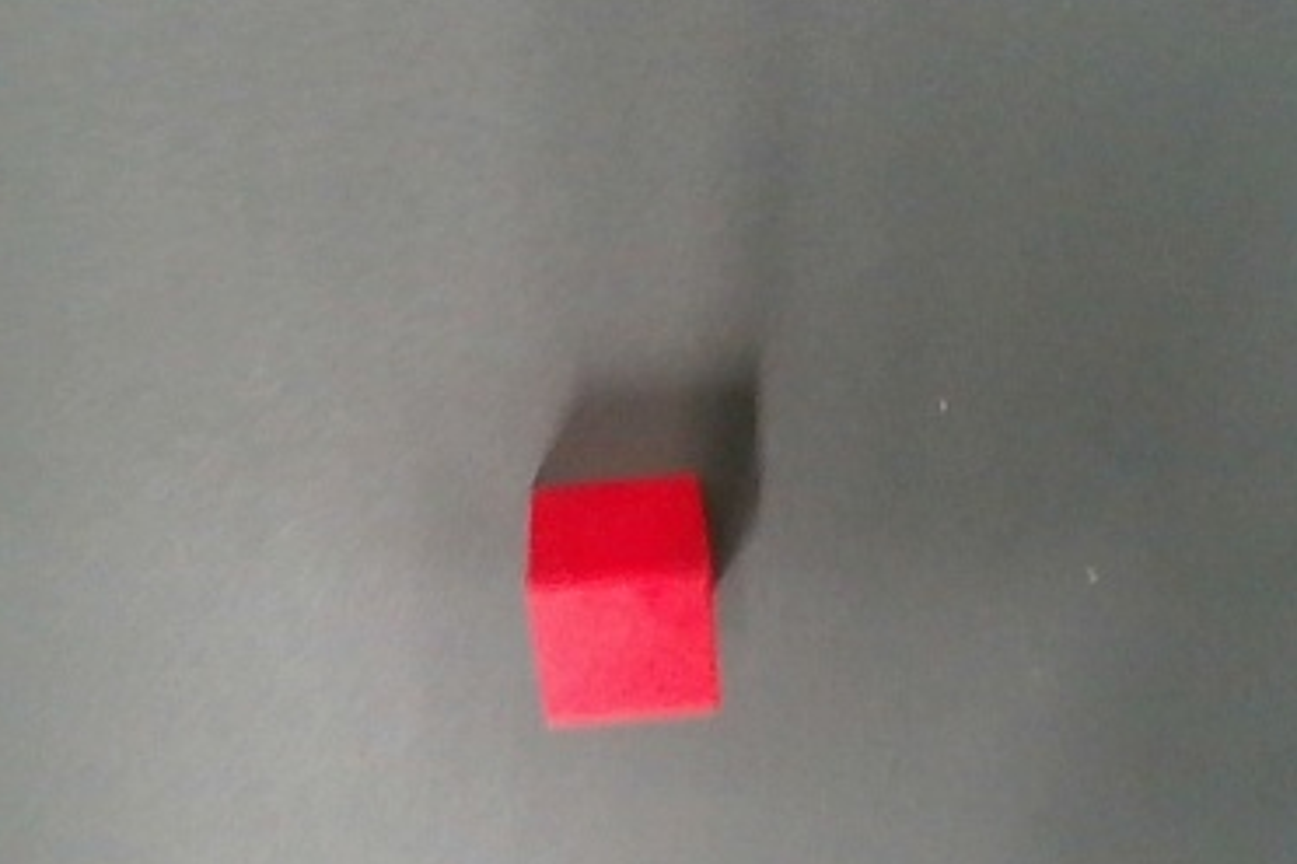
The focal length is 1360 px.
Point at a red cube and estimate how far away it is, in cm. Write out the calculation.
Pixel: (617, 550)
Edge pixels: (612, 484), (630, 717)
Span in the image = sqrt((630 - 612)^2 + (717 - 484)^2) = 234 px
True span: about 4.8 cm
Depth = focal length * true span / span in the image = 1360 * 4.8 / 234 = 27.9 cm
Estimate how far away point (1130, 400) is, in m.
0.278
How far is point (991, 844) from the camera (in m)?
0.350
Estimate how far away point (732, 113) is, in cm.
24.3
